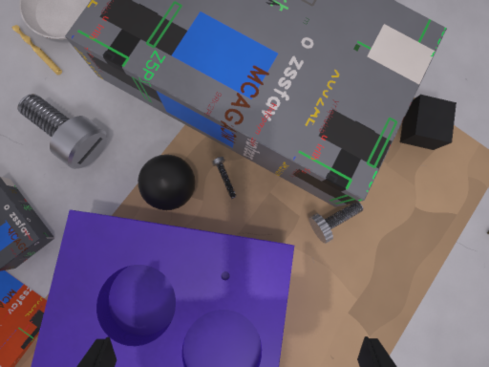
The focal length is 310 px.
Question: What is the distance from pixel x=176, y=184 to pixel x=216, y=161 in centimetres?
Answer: about 4.6cm

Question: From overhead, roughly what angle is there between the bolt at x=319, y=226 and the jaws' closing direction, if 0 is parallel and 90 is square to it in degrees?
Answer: about 29 degrees

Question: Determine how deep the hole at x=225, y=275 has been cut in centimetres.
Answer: about 0.3cm

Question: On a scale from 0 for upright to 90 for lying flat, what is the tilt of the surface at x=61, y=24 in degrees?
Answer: about 90 degrees

